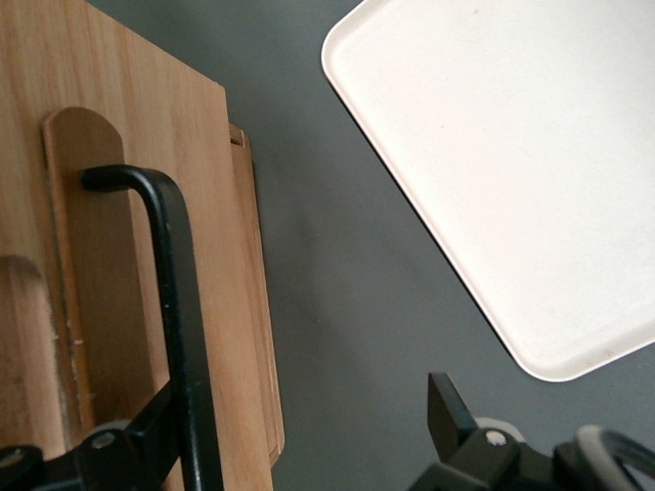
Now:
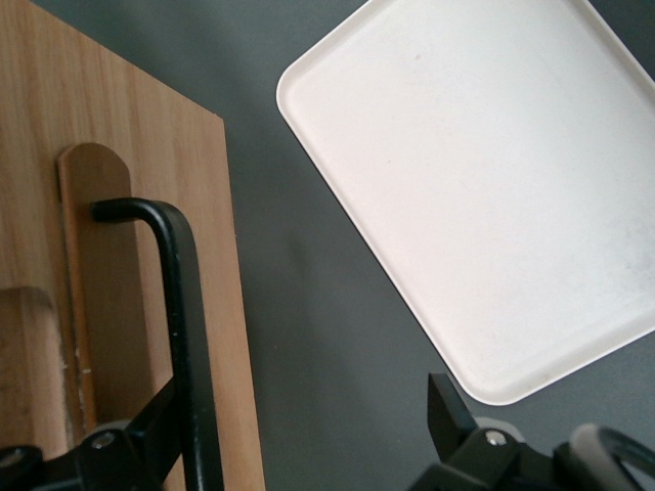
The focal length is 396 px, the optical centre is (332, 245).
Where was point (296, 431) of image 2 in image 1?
[339, 405]
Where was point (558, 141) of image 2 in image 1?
[632, 101]
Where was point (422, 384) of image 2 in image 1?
[473, 359]
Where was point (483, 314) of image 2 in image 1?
[541, 287]
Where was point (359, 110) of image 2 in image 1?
[411, 71]
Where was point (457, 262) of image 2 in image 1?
[515, 232]
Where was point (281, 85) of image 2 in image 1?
[327, 45]
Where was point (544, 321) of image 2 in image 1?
[608, 295]
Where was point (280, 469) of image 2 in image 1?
[323, 443]
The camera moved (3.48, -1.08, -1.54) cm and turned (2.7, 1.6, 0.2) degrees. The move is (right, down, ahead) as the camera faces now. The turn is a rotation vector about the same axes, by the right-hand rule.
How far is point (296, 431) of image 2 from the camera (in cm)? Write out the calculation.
Same point in image 1: (339, 405)
Lens distortion: small
With the camera's turn undone = (339, 405) rotated by (-2.7, -1.6, -0.2) degrees = (329, 427)
Disparity in x = 329 - 296 = 33 px
Pixels from centre = 329 - 332 = -3 px
Depth = (focal length * move right - pixels from centre * move ahead) / disparity = (396 * 3.48 - (-3) * (-1.54)) / 33 = (1378.08 - 4.62) / 33 = 1373.46 / 33 = 41.6 cm
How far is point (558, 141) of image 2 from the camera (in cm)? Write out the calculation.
Same point in image 1: (632, 101)
Lens distortion: small
With the camera's turn undone = (632, 101) rotated by (-2.7, -1.6, -0.2) degrees = (610, 123)
Disparity in x = 610 - 558 = 52 px
Pixels from centre = 610 - 332 = 278 px
Depth = (focal length * move right - pixels from centre * move ahead) / disparity = (396 * 3.48 - 278 * (-1.54)) / 52 = (1378.08 - (-428.12)) / 52 = 1806.2 / 52 = 34.7 cm
